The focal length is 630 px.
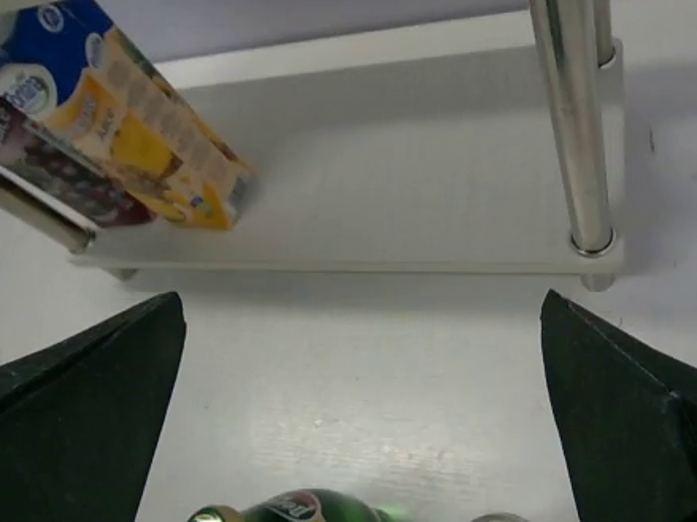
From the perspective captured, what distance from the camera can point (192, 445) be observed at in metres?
0.539

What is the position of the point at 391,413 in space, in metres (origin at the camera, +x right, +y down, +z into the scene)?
(0.033, 0.116, 0.482)

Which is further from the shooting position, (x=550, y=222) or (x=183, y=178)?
(x=183, y=178)

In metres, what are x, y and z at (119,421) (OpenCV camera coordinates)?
(-0.042, 0.029, 0.118)

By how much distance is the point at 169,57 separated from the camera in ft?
2.604

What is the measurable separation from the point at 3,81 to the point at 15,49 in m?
0.032

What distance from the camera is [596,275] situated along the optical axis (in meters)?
0.439

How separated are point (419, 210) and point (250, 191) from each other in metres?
0.161

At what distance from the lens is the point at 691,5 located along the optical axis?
0.528 meters

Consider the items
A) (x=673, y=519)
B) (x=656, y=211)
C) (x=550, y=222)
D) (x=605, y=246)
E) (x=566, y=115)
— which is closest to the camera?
(x=673, y=519)

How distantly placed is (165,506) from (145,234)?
23.3 centimetres

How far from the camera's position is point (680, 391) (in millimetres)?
84

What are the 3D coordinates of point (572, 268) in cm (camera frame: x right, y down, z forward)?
(15.1, 0.5, 41.3)

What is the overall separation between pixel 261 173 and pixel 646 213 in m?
0.320

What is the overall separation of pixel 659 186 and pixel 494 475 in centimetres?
25.3

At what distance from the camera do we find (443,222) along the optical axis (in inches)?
18.05

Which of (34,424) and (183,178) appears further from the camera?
(183,178)

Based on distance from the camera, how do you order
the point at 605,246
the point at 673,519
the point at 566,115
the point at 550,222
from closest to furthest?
1. the point at 673,519
2. the point at 566,115
3. the point at 605,246
4. the point at 550,222

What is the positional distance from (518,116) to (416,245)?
0.129m

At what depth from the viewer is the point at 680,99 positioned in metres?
0.495

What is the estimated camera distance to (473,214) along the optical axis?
17.77 inches

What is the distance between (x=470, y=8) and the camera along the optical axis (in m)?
0.620

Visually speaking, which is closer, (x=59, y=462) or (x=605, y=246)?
(x=59, y=462)
